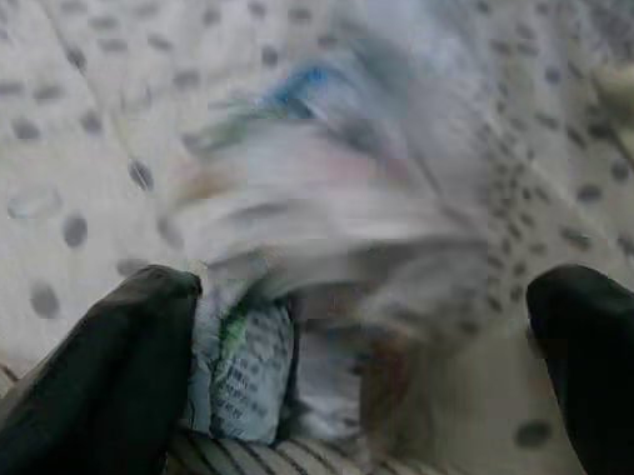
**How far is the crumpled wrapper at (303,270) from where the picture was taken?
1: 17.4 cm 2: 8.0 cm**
2

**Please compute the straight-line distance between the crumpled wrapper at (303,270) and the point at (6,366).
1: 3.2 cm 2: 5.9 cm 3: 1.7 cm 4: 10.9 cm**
2

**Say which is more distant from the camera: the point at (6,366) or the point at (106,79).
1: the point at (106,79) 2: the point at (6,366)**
1

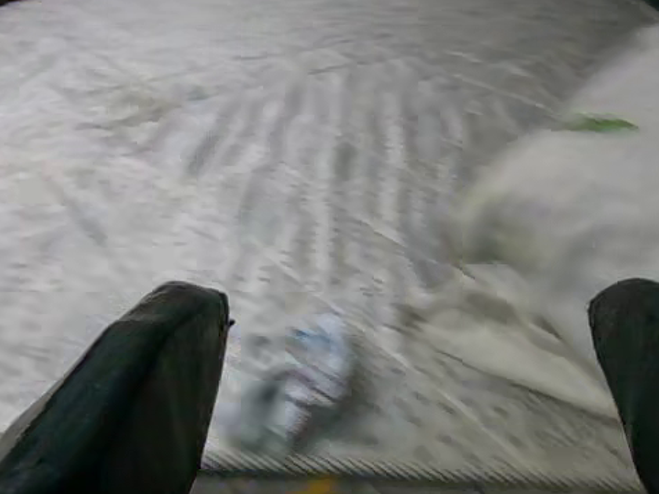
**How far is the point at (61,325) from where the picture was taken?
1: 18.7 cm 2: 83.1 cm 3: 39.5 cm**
3

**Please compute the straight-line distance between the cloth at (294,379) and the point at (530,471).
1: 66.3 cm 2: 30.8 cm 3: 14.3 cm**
3

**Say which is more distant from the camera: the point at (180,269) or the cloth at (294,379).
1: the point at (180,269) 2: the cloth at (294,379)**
1

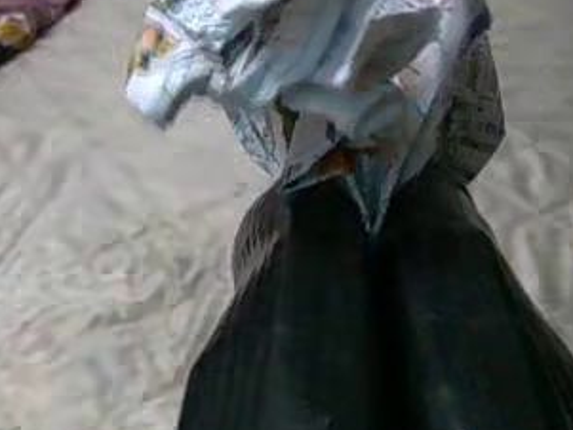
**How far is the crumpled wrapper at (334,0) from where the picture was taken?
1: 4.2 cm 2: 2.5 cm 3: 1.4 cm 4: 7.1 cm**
4

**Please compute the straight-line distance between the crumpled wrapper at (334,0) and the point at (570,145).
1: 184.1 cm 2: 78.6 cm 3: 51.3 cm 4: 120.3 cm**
2

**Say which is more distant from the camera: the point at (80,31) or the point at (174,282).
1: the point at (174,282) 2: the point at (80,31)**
2

